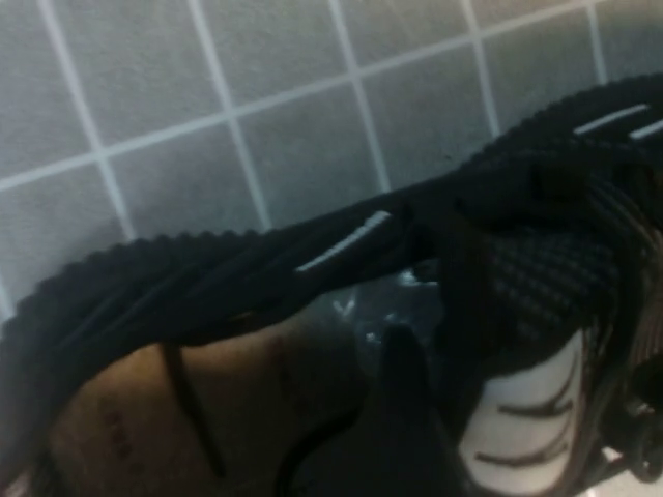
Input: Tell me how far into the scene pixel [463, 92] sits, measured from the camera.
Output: I'd estimate 19.3 centimetres.
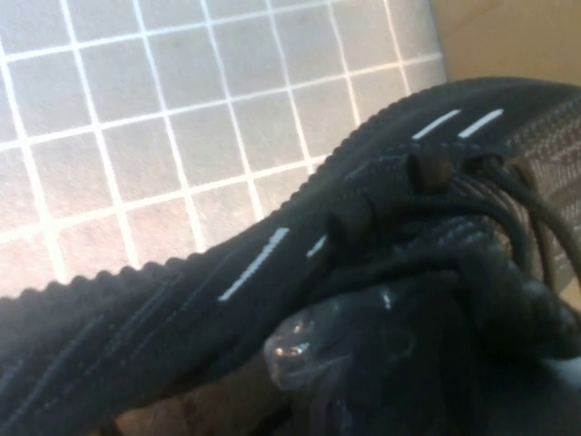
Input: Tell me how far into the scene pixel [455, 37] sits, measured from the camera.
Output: I'd estimate 34.6 centimetres.
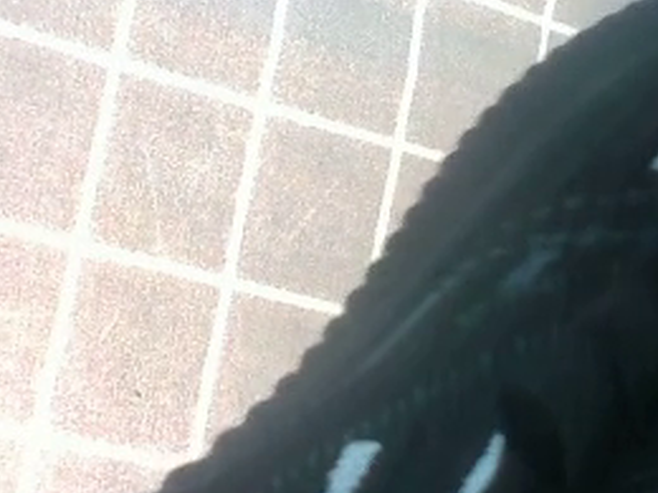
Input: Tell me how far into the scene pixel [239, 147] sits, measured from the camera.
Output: I'd estimate 39.9 centimetres.
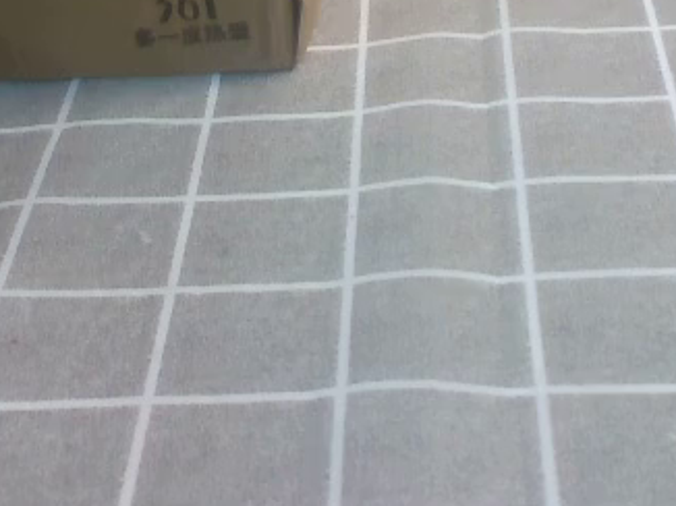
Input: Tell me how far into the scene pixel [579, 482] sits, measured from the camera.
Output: I'd estimate 28.2 centimetres.
